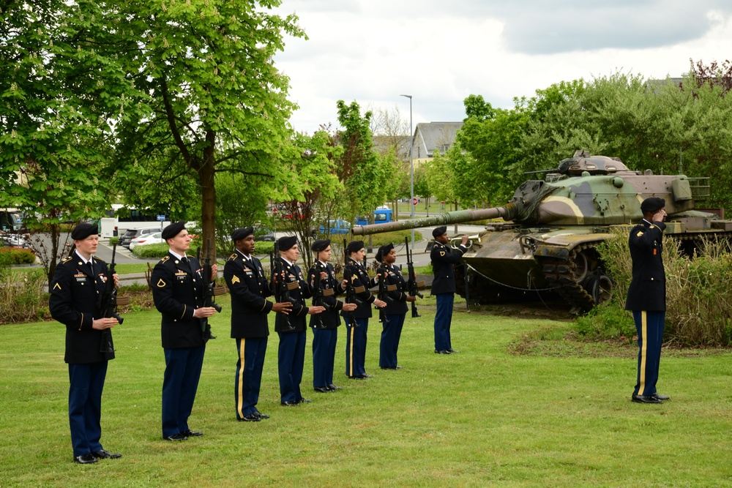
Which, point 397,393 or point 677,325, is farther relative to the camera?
point 677,325

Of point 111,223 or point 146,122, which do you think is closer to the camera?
point 146,122

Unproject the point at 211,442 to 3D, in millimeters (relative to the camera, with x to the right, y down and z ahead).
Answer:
(-1421, 1829, 8086)

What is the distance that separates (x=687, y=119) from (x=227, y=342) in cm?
2211

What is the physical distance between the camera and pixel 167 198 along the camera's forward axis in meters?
26.0

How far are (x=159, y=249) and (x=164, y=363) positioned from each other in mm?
33695

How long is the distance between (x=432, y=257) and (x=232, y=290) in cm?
605

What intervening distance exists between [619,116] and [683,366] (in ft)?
71.0

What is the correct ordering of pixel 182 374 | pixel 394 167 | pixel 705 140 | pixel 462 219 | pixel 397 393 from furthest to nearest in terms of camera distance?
pixel 394 167
pixel 705 140
pixel 462 219
pixel 397 393
pixel 182 374

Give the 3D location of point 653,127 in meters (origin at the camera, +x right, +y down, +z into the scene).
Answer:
(10.49, -4.25, 32.03)

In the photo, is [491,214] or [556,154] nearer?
[491,214]

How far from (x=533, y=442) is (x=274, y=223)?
79.2 feet

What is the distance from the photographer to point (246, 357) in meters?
9.36

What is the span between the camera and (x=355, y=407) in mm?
9875

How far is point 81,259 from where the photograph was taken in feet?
25.2

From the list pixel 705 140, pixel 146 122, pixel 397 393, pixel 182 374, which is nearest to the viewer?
pixel 182 374

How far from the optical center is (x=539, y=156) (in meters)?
33.5

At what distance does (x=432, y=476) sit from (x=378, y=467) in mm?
513

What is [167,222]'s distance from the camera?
176 feet

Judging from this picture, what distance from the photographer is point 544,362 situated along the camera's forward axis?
1300 cm

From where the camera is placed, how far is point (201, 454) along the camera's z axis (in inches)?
297

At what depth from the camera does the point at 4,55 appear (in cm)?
1986

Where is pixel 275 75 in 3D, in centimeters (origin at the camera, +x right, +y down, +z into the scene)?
(-248, -462, 2408)
